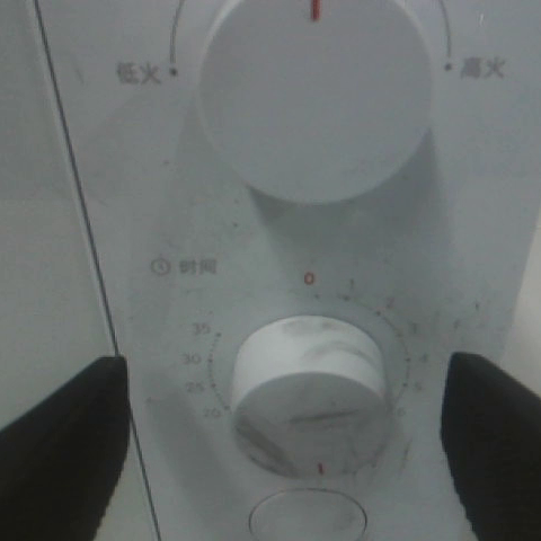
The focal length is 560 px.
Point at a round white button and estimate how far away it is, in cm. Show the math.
Pixel: (308, 520)
Edge pixels: (251, 514), (364, 514)
Size in the image = 364 - 251 = 113 px
Actual size ~ 3.4 cm
Distance from the camera = focal length * actual size / size in the image = 560 * 3.4 / 113 = 16.8 cm
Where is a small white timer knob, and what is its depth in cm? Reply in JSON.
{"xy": [309, 389], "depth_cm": 11.9}
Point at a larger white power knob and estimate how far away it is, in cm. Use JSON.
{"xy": [315, 95], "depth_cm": 8.6}
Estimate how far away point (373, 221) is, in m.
0.116
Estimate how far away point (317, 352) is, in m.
0.120
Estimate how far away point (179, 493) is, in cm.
16.4
